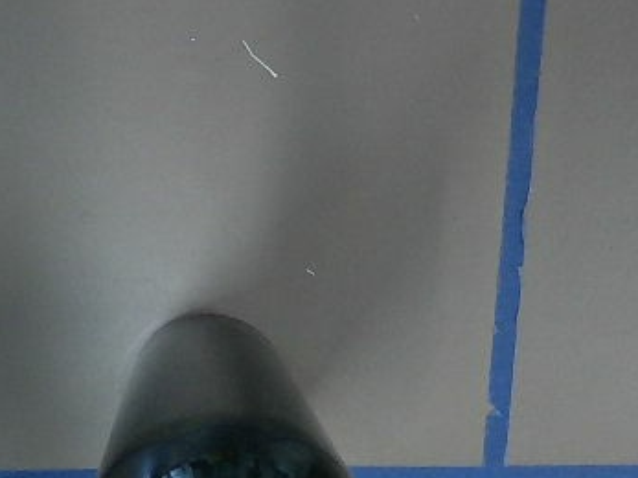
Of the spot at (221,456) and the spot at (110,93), the spot at (110,93) is lower.
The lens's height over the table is 34.2 cm.
